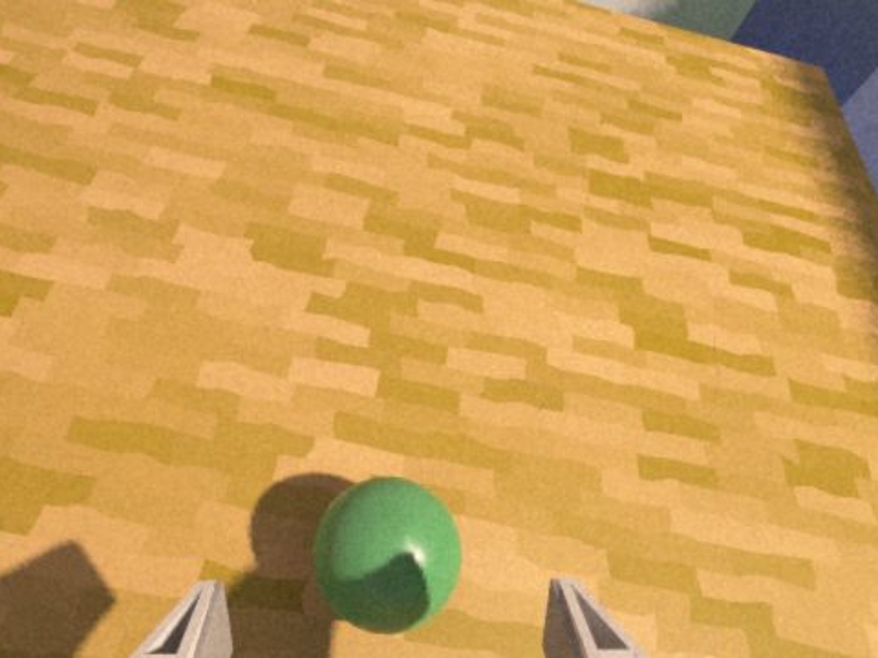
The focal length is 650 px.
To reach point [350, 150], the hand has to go left.
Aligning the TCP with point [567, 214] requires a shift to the right.
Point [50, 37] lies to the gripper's left.
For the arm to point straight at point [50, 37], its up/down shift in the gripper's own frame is 102 millimeters up.
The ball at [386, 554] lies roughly 27 millimeters from the fingertips.
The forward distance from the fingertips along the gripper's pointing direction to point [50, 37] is 225 millimeters.
